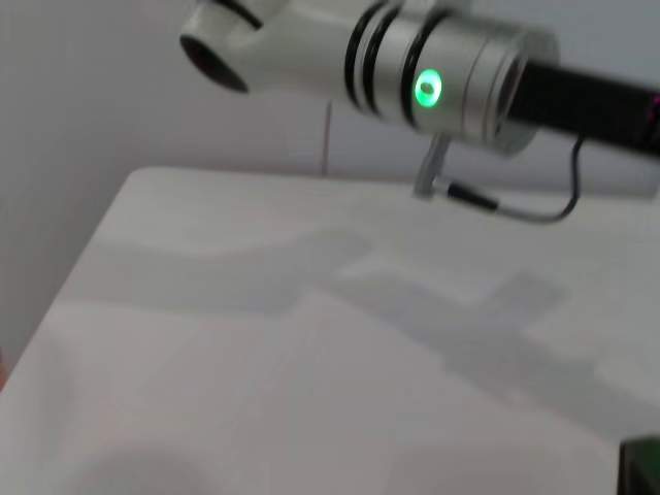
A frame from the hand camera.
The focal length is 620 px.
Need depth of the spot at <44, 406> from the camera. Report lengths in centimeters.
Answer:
About 34.6 centimeters.
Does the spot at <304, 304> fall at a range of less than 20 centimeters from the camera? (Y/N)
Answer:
N.
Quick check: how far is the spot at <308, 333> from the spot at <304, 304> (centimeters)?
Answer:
About 3.4 centimeters.
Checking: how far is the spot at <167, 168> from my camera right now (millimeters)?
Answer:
About 628 millimeters.
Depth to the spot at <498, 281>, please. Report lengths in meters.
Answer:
About 0.508 meters.
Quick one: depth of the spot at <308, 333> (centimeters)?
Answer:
About 42.4 centimeters.
